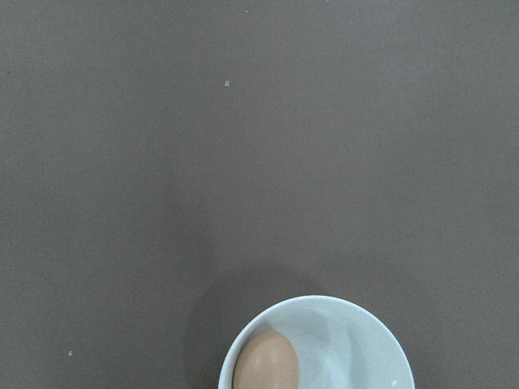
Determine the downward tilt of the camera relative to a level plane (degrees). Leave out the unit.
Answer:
80
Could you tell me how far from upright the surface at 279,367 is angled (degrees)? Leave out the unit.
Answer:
72
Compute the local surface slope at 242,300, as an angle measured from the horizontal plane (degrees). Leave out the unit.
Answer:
0
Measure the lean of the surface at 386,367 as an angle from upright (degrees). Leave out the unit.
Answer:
29
